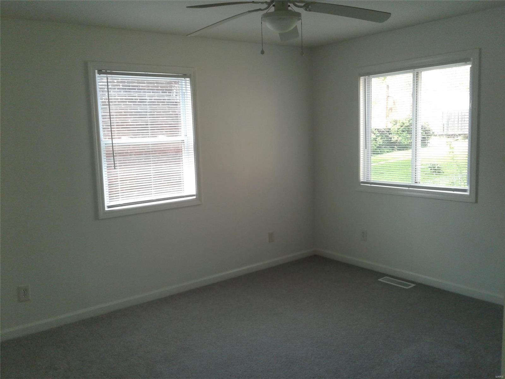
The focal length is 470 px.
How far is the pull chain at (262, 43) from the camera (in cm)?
270.8
